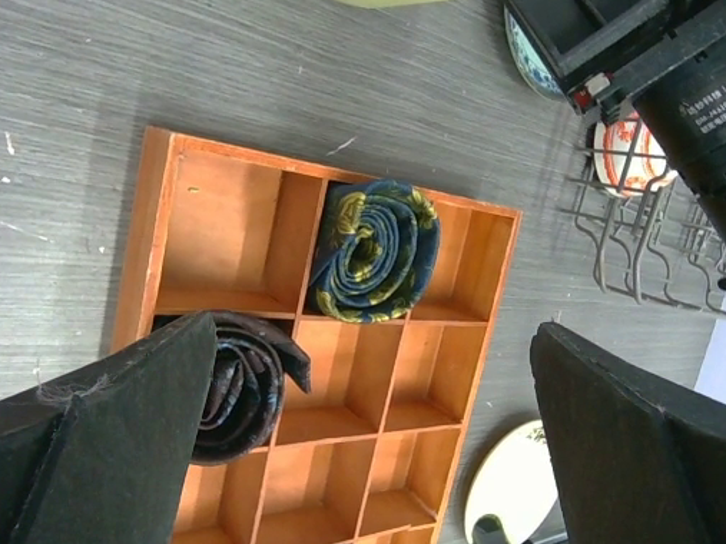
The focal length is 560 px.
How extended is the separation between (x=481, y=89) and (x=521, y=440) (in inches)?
13.83

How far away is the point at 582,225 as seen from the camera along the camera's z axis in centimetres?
54.2

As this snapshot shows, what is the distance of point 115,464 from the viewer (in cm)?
9.5

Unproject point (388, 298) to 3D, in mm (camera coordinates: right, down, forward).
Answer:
(17, 17, 367)

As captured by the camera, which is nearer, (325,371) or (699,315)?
(325,371)

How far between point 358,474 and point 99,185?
0.259m

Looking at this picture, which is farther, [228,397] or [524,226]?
[524,226]

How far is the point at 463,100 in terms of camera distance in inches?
16.52

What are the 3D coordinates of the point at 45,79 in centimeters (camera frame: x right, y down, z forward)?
(-15.4, -9.4, 27.2)

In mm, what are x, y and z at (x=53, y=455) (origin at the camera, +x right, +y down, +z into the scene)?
(-42, 25, 78)

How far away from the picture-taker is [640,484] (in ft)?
0.287

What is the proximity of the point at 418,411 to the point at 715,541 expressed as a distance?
0.388 m

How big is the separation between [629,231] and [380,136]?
0.341 meters

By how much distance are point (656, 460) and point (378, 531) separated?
1.247ft

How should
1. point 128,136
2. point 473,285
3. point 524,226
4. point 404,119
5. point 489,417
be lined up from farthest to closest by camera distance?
point 489,417, point 524,226, point 473,285, point 404,119, point 128,136

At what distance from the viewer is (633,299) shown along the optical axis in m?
0.634

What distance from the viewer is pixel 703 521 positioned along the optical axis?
0.071 meters

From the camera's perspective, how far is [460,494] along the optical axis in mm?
545

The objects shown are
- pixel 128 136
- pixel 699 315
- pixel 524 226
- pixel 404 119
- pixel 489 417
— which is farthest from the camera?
pixel 699 315

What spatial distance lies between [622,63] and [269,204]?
0.689 feet

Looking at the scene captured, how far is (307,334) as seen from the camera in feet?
1.282

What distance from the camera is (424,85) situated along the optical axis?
396mm

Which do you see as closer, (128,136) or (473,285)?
(128,136)
